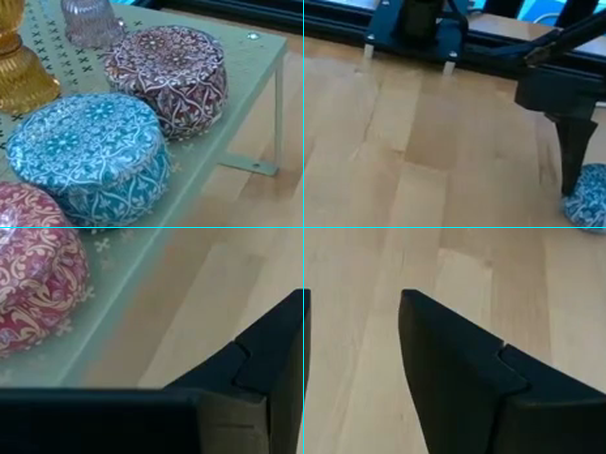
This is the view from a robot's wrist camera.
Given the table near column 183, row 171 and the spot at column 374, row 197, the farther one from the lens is the spot at column 374, row 197.
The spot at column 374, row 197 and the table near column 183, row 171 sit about 0.230 meters from each other.
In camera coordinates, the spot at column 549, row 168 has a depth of 0.458 meters.
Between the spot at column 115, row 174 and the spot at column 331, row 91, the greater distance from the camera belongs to the spot at column 331, row 91.
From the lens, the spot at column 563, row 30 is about 0.517 meters away.
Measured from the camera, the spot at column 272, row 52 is 0.308 meters away.
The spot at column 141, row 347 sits 0.310 meters from the camera.
